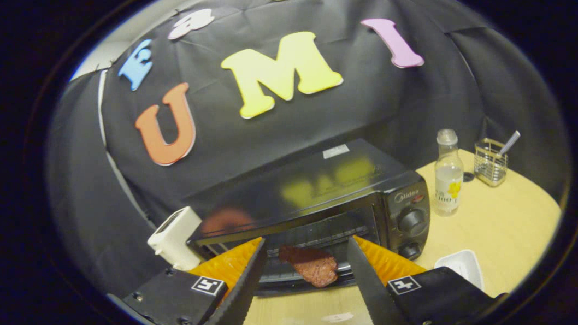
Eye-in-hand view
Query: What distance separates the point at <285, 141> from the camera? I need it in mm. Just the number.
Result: 577
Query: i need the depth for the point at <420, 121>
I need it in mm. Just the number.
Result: 497
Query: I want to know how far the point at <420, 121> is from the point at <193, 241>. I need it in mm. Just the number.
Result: 755
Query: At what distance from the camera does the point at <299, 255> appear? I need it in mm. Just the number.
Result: 266
